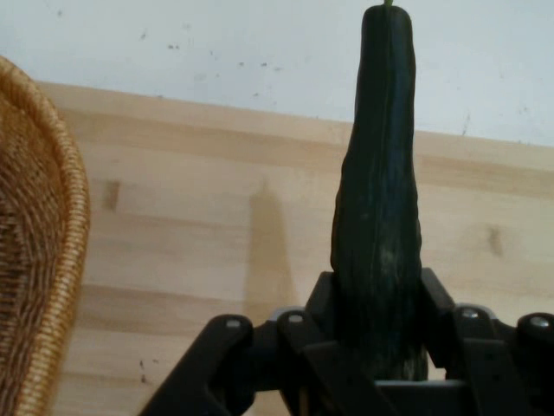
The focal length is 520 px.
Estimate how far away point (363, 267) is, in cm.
16.4
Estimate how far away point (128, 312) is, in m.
0.303
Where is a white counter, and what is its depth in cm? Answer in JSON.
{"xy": [216, 52], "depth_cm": 41.2}
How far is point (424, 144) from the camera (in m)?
0.380
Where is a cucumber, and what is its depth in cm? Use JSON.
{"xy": [378, 234], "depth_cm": 16.6}
